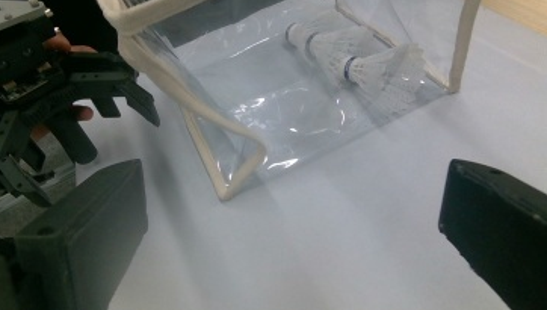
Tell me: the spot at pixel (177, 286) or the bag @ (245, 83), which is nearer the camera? the spot at pixel (177, 286)
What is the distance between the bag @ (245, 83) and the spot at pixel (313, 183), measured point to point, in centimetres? Approximately 15.9cm.
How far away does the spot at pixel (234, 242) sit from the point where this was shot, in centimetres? That's 26.8cm.
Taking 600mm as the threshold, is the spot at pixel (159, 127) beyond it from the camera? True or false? false
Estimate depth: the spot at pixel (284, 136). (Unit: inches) Roughly 12.8in from the viewpoint.
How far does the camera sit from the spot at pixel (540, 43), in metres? It's 0.335m away.
